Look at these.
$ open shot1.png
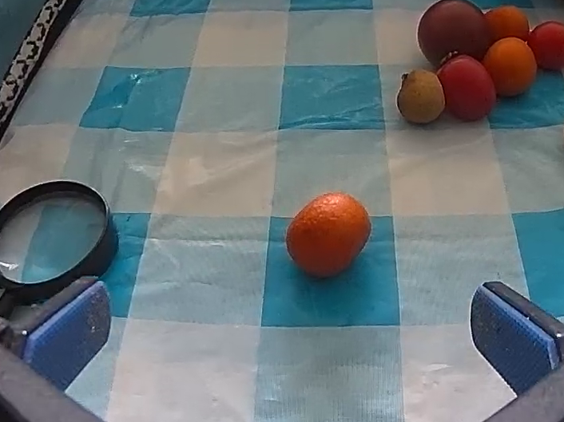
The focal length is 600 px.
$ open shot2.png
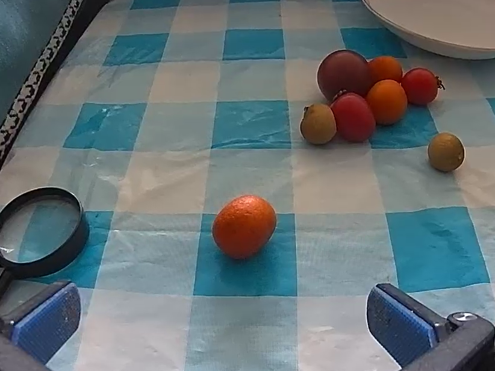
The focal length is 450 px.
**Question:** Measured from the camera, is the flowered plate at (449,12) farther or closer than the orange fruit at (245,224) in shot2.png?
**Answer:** Farther.

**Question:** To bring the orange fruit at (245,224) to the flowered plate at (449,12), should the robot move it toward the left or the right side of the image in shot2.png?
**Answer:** Right.

